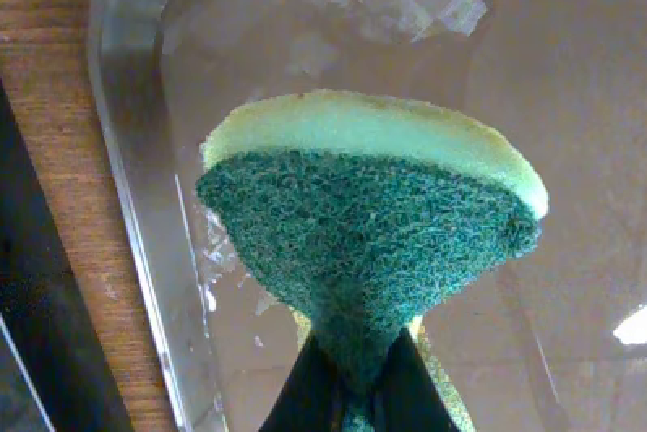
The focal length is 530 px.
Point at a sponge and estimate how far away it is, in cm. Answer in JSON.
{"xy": [375, 197], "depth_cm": 7.4}
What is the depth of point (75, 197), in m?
0.19
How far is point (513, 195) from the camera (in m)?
0.08
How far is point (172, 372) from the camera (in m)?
0.19
